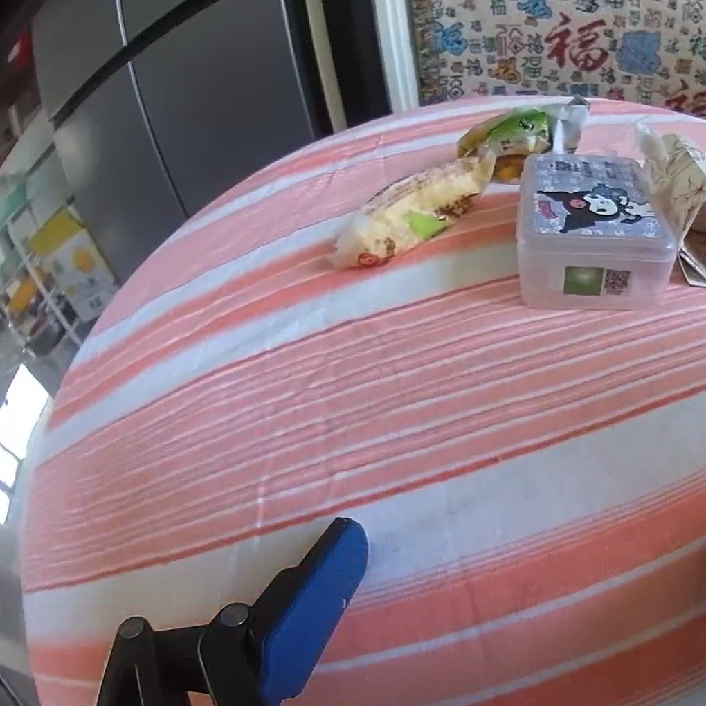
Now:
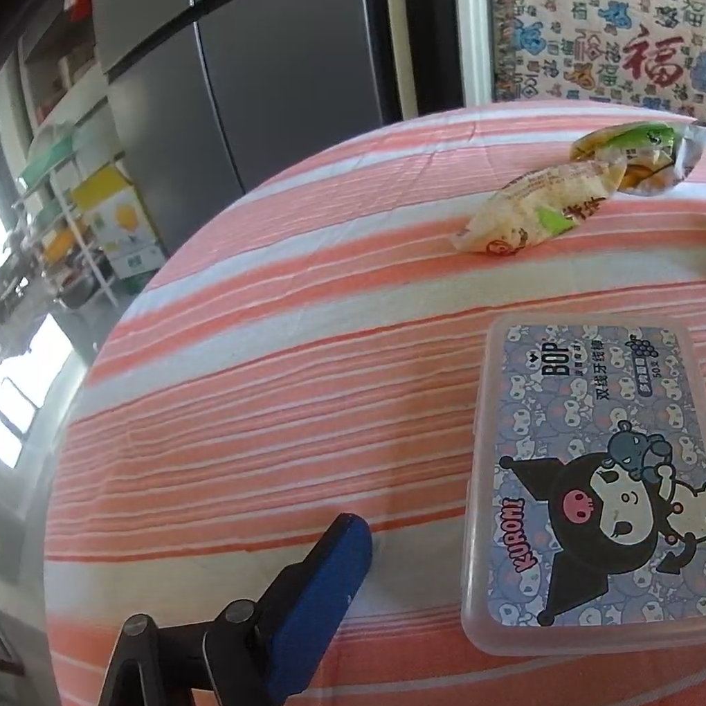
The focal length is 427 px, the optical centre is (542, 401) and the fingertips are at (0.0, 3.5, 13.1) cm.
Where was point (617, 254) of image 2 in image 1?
[491, 248]
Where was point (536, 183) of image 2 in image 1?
[403, 191]
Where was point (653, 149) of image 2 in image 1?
[528, 136]
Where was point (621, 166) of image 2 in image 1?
[491, 159]
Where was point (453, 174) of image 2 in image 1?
[348, 190]
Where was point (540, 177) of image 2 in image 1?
[407, 184]
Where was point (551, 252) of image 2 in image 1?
[422, 256]
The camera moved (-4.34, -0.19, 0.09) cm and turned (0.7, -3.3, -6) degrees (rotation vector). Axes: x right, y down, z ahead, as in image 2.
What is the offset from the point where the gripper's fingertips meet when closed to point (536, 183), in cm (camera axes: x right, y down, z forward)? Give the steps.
In image 1: (403, 191)
Lens distortion: too large to triangulate
Depth by eye ≈ 18.6 cm
Right of the camera ≈ -0.3 cm
Down from the camera ≈ -10.5 cm
Offset = (right, down, depth) - fingertips = (-0.3, -10.5, 18.6) - (0.0, 3.5, 13.1) = (-0.3, -14.0, 5.5) cm
Would closing now pinch that exact spot? no
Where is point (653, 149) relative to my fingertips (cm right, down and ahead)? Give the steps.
In image 1: (528, 136)
Lens distortion: too large to triangulate
Depth by eye ≈ 20.4 cm
Right of the camera ≈ 6.2 cm
Down from the camera ≈ -14.1 cm
Offset = (right, down, depth) - fingertips = (6.2, -14.1, 20.4) - (0.0, 3.5, 13.1) = (6.2, -17.6, 7.3) cm
Would closing now pinch that exact spot? no
